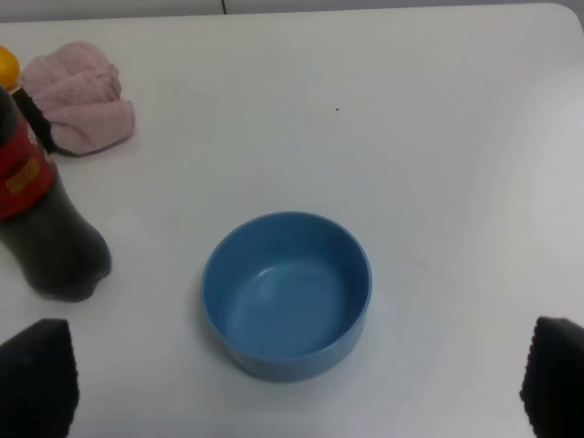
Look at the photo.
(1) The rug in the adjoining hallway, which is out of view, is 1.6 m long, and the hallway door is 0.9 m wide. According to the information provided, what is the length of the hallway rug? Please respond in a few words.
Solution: It is 1.6 m.
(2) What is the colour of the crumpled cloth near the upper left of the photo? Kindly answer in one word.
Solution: Pink
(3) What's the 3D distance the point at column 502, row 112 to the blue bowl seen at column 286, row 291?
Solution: 0.270 m
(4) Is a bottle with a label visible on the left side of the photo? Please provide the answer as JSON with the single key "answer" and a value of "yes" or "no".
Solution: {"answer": "yes"}
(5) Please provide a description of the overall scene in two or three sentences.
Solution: A round blue bowl rests on a white surface near the centre of the view and appears to be empty. To the left are a dark bottle with a red label and a crumpled pink cloth, with part of an orange object visible at the left edge. Two black gripper fingers are visible at the lower left and lower right edges.
